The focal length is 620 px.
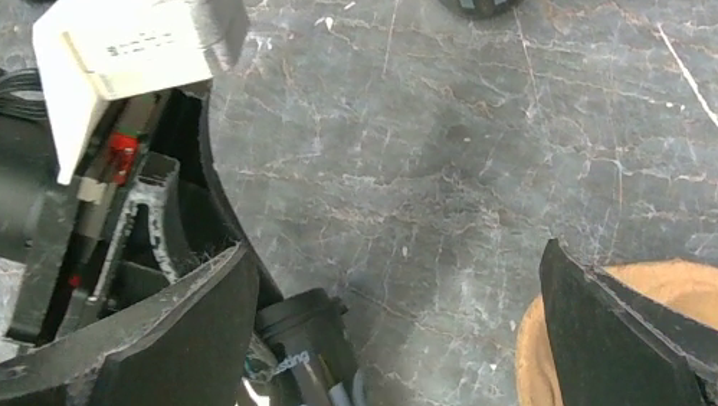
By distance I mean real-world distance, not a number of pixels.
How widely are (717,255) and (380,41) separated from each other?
231mm

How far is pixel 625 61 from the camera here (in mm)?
347

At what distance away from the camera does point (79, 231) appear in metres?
0.209

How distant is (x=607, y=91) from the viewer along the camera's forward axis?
1.137ft

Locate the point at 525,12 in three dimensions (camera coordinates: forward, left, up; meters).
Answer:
(0.370, -0.102, 0.116)

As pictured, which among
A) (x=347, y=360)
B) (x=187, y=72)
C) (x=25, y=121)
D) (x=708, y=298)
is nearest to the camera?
(x=187, y=72)

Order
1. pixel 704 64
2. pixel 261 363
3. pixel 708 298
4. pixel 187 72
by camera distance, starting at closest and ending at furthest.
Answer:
pixel 187 72
pixel 708 298
pixel 261 363
pixel 704 64

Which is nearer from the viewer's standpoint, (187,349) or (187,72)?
(187,349)

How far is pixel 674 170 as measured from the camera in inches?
12.90

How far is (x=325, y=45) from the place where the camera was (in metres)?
0.402

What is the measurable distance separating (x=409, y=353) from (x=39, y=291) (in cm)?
19.5

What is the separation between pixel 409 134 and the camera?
1.225ft

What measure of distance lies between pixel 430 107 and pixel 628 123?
114 millimetres

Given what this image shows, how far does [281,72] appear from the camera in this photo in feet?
1.334

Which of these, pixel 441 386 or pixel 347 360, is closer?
pixel 347 360

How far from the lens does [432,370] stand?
13.41 inches

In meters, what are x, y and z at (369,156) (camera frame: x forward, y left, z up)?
(0.378, -0.007, 0.028)

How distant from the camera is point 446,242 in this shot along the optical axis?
1.159ft

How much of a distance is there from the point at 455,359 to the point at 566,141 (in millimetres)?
137

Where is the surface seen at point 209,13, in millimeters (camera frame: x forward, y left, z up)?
(174, 41, 52)

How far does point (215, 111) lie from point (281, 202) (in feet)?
0.262

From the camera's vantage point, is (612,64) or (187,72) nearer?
(187,72)
